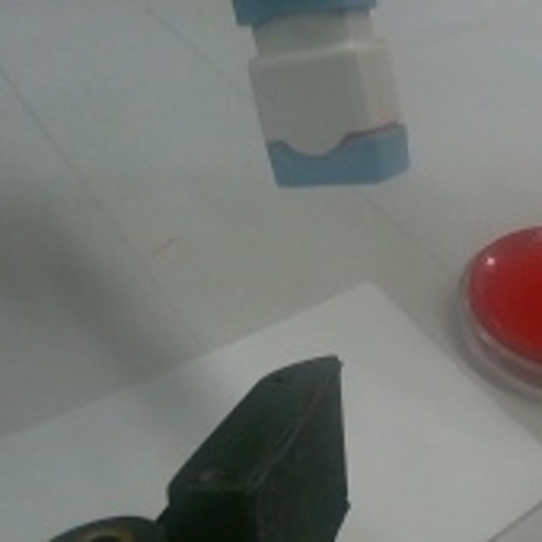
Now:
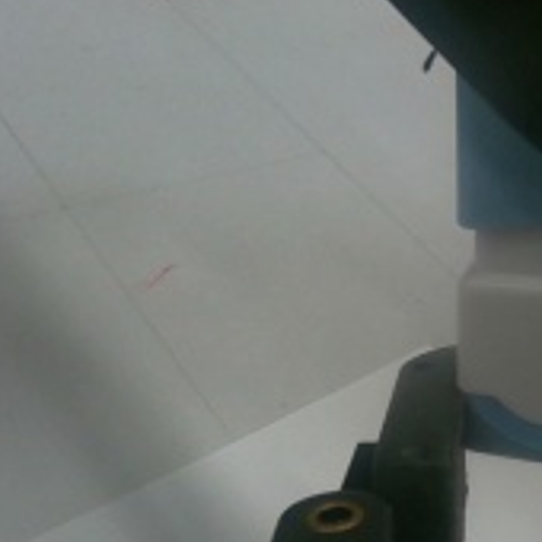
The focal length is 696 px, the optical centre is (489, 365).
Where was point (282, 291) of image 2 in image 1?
[259, 251]
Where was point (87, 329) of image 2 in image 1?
[107, 285]
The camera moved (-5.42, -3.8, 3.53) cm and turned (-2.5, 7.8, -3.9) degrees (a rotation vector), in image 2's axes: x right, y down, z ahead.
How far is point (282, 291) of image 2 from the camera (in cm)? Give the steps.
In image 1: (259, 251)
Lens distortion: small
With the camera's turn undone = (259, 251) rotated by (2.5, -7.8, 3.9) degrees = (156, 192)
Shift in x = 156 - 282 = -126 px
Pixels from centre = 156 - 489 = -333 px
Depth = (focal length · move right - pixels from centre · move ahead) / shift = (696 · (-5.42) - (-333) · 3.53) / (-126) = (-3772.32 - (-1175.49)) / (-126) = -2596.83 / (-126) = 20.6 cm
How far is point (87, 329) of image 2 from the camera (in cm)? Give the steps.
In image 1: (107, 285)
Lens distortion: small
With the camera's turn undone = (107, 285) rotated by (2.5, -7.8, 3.9) degrees = (-22, 213)
Shift in y = 213 - 329 = -116 px
Pixels from centre = 213 - 365 = -152 px
Depth = (focal length · move down - pixels from centre · move ahead) / shift = (696 · (-3.8) - (-152) · 3.53) / (-116) = (-2644.8 - (-536.56)) / (-116) = -2108.24 / (-116) = 18.2 cm
